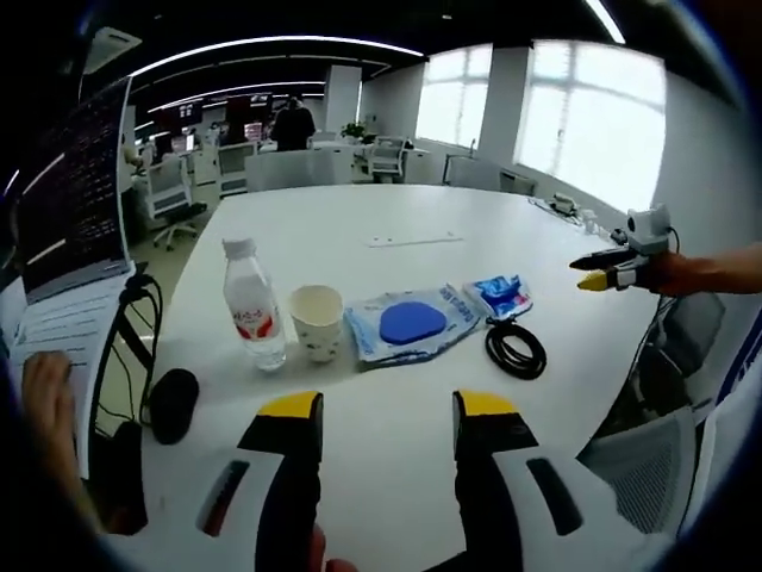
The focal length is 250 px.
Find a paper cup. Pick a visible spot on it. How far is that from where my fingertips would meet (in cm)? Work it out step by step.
Where the fingertips would meet: pixel (383, 380), depth ≈ 12.4 cm
Paper cup: pixel (316, 304), depth ≈ 31.0 cm
Forward = object depth - fingertip depth = 31.0 - 12.4 = 18.6 cm
Right of the fingertips ≈ -8.9 cm
Down from the fingertips ≈ -2.4 cm
Distance = √(forward² + right² + down²) = √(18.6² + (-8.9)² + (-2.4)²) = 20.8 cm
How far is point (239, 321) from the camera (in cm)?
22.6
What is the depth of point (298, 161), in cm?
98.3
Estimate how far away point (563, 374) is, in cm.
31.3
